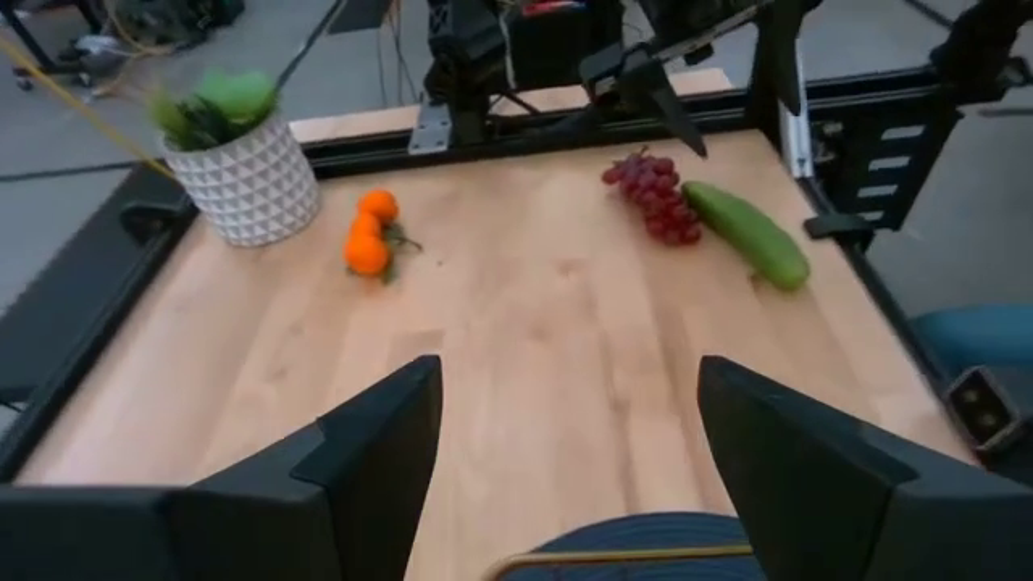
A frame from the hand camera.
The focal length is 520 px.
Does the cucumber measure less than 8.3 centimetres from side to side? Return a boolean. True
